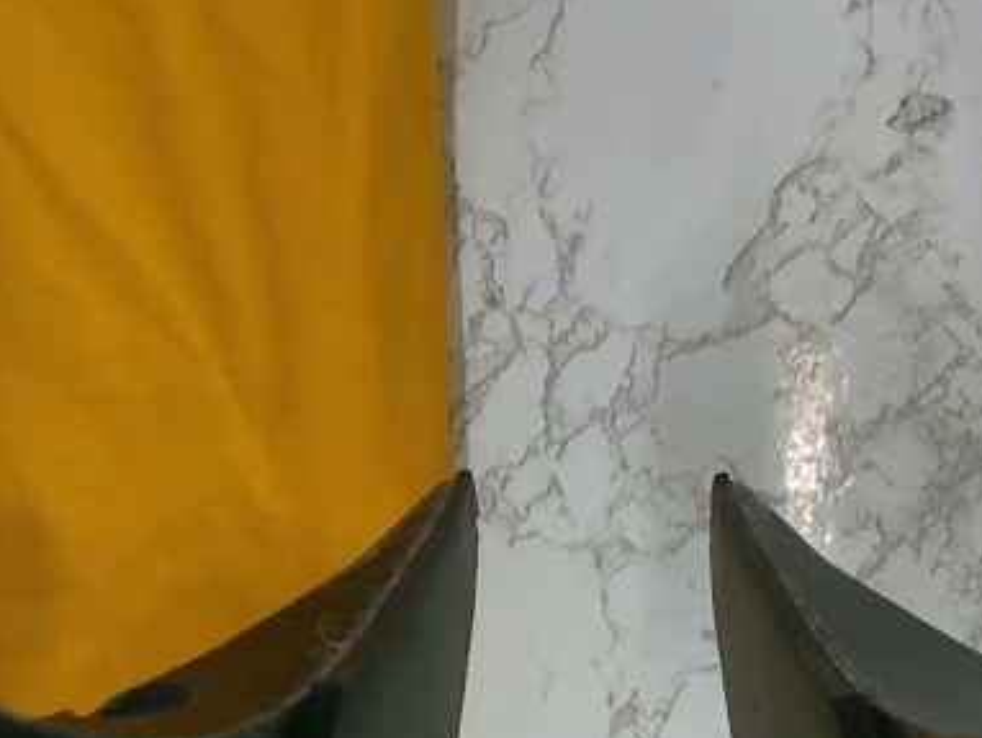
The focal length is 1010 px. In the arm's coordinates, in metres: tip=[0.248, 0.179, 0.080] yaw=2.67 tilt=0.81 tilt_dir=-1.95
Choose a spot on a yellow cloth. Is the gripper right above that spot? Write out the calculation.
Yellow cloth: pixel (122, 273)
Where the gripper would land: (625, 441)
Error right in the image ≈ -0.109 m
Error up in the image ≈ 0.037 m
Image right, in the arm's axes = (cos(yaw), sin(yaw)) = (cos(2.67), sin(2.67)) = (-0.891, 0.454)
Image up, in the arm's axes = (-sin(yaw), cos(yaw)) = (-0.454, -0.891)
Move = error right · image right + error up · image up = -0.109 · (-0.891, 0.454) + 0.037 · (-0.454, -0.891) = (0.080, -0.082) m
Target = tip + move = (0.248, 0.179) + (0.080, -0.082) = (0.328, 0.097) m
Distance to move = √(0.080² + (-0.082)²) = 0.115 m
Lined up (within 0.02 m)? 0.115 ≥ 0.02, so no
